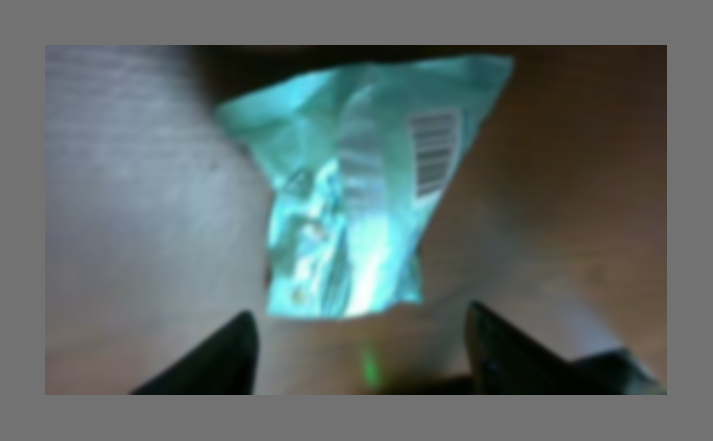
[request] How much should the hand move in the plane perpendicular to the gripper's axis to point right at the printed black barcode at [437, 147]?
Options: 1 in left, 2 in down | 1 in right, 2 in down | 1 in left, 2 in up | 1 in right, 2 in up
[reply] 1 in right, 2 in up
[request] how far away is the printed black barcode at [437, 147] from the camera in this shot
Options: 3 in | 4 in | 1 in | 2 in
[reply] 4 in
